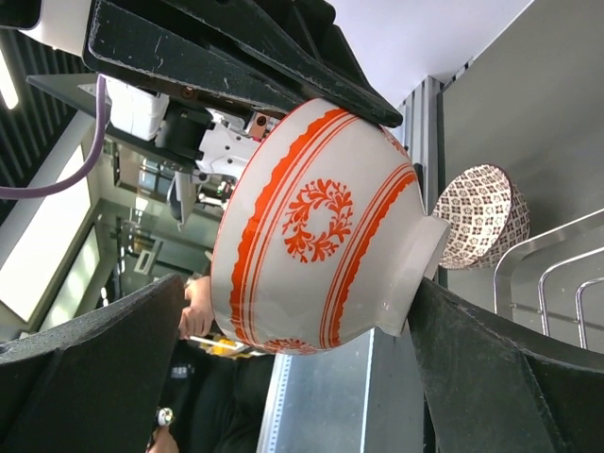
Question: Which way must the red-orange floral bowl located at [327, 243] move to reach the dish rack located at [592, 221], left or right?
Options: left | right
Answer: right

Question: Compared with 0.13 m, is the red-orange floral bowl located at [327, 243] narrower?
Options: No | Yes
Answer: Yes

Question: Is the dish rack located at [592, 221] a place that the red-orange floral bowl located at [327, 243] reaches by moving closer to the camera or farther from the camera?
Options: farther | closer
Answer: farther

